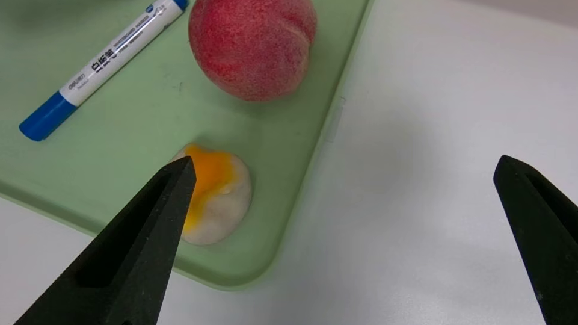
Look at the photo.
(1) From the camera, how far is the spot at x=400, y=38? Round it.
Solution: about 0.26 m
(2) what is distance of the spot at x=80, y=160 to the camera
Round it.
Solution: about 0.28 m
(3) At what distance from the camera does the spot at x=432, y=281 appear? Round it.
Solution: about 0.23 m
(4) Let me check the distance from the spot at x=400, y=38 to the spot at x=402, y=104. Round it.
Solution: about 0.04 m
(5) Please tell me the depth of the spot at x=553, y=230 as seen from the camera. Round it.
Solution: about 0.08 m
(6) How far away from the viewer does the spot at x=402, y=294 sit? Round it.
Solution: about 0.23 m
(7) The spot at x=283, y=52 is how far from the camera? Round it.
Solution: about 0.21 m
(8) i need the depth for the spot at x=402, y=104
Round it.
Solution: about 0.25 m
